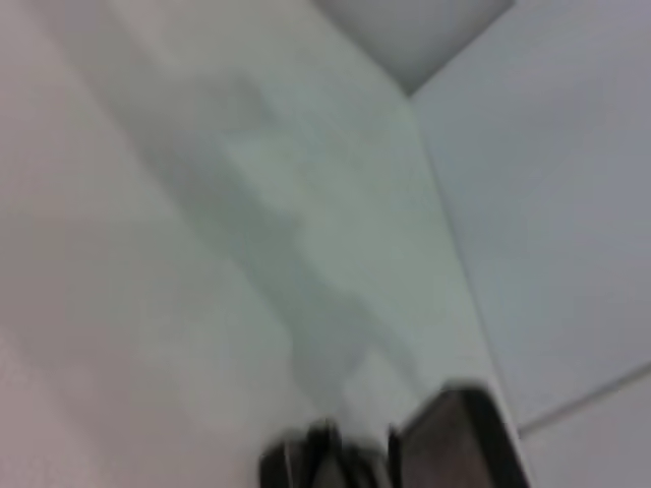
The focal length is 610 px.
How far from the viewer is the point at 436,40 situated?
671 mm

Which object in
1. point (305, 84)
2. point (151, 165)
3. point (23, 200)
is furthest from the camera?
point (305, 84)

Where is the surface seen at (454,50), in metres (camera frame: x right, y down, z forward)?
(0.132, -0.213, 0.674)

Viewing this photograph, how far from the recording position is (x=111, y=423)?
0.708ft

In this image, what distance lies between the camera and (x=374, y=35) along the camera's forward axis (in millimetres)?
660

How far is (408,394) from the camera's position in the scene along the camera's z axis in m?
0.367

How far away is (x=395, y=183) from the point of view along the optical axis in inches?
21.20

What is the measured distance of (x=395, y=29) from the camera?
65.8 cm

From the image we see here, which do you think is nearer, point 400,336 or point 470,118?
point 400,336

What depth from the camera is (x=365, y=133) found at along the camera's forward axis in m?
0.556

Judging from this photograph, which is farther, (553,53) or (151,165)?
(553,53)

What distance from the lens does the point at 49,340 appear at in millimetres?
217

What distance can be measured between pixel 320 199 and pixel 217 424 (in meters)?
0.210

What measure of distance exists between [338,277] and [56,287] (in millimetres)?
189

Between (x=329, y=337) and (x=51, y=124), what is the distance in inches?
6.90

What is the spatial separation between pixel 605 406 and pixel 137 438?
30.2cm

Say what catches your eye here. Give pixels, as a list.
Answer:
- case [453,438]

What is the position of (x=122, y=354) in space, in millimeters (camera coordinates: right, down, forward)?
(-80, 41, 236)
